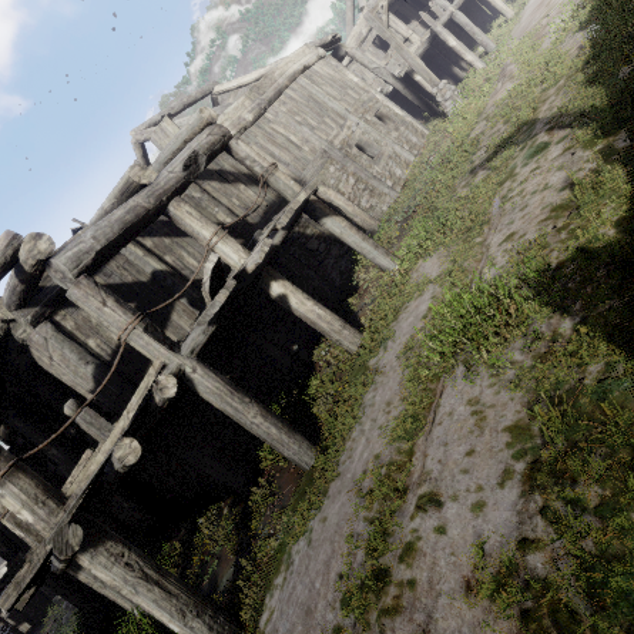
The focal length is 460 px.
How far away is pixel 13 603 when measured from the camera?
5.10 metres

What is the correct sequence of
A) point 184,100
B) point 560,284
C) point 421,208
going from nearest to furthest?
point 560,284 < point 421,208 < point 184,100

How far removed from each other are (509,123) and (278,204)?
6.02 meters

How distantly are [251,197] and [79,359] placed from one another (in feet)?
19.1

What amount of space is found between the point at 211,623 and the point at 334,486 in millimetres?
2147

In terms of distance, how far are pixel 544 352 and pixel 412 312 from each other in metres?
3.11

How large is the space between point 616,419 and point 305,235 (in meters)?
9.62

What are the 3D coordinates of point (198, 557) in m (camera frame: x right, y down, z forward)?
(-2.09, 4.19, 8.65)

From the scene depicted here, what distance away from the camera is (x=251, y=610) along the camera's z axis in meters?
6.00

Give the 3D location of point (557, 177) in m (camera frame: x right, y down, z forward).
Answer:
(3.41, -2.00, 6.21)

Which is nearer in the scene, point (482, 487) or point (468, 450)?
point (482, 487)

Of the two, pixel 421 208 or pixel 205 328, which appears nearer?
pixel 205 328

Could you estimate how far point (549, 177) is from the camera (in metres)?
6.43

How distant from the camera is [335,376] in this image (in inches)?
347

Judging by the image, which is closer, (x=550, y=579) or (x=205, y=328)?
(x=550, y=579)

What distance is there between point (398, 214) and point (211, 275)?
7.24 m

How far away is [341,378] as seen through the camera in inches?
326

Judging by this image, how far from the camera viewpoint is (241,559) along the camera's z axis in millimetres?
6803

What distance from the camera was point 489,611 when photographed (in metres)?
3.28

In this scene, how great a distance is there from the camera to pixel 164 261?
391 inches

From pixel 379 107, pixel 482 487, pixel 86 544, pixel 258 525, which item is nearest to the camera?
pixel 482 487

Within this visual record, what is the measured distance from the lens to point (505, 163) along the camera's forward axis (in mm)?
8321

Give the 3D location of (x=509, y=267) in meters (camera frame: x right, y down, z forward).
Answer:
(2.49, -0.67, 5.81)
